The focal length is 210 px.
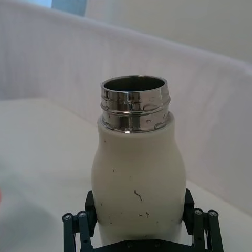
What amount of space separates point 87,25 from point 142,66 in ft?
0.70

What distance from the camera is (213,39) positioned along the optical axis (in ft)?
1.69

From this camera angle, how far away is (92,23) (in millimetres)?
585

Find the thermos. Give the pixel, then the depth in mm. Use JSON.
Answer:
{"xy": [138, 178], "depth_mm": 121}

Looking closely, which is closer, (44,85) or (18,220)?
(18,220)

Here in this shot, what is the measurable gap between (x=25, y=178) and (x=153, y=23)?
0.52 metres

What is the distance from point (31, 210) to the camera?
32.6cm

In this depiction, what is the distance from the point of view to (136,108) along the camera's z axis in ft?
0.36

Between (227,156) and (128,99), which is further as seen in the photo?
(227,156)

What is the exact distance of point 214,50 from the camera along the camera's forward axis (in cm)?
51.8

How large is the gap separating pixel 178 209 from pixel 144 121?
71mm

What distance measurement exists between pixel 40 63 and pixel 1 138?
355mm

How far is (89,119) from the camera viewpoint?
0.67 m

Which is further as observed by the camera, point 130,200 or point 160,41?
point 160,41

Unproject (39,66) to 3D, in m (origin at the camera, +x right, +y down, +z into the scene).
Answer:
(-0.308, -0.212, 0.740)

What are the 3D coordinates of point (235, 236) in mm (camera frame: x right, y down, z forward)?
(209, 210, 382)

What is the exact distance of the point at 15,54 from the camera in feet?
2.62

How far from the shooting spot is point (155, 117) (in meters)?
0.11
